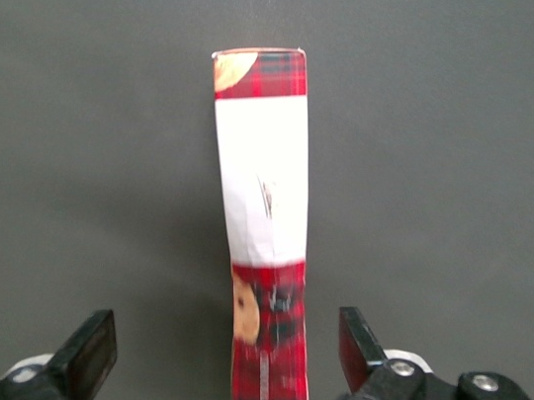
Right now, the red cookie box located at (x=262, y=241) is 1.4 in from the gripper tips.
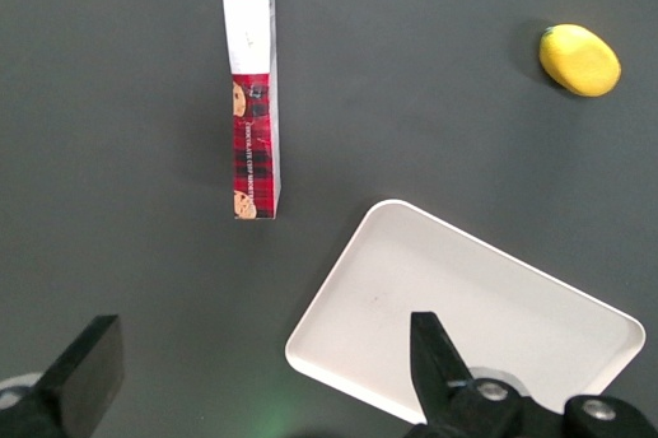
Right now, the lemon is 17.0 in from the gripper tips.
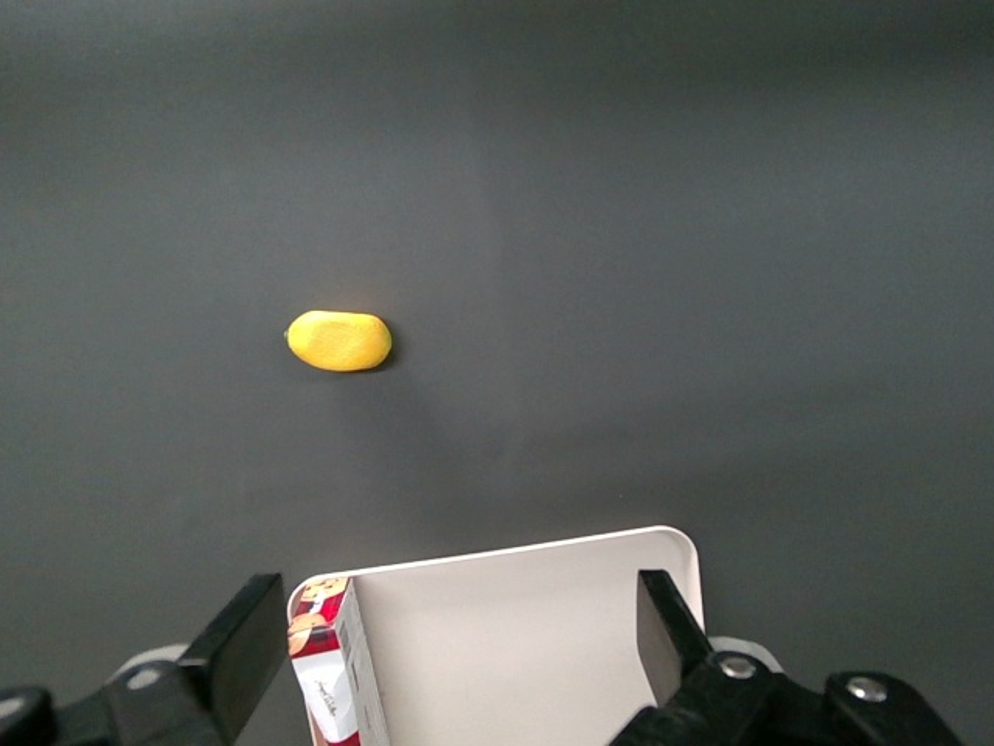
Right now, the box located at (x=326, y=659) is 14.7 in from the gripper tips.
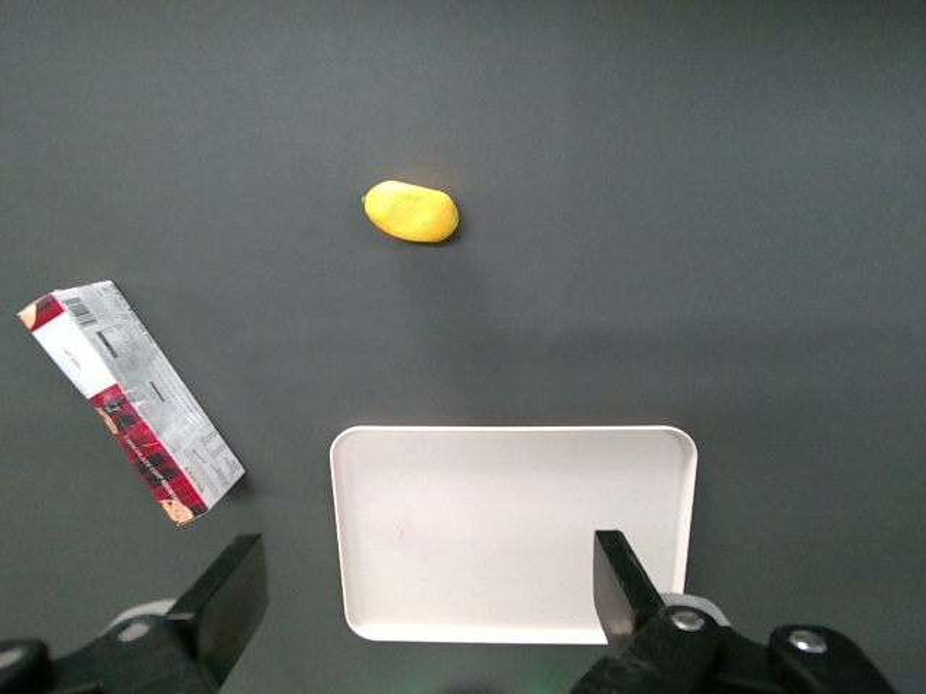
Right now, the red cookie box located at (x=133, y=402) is 17.6 in from the gripper tips.
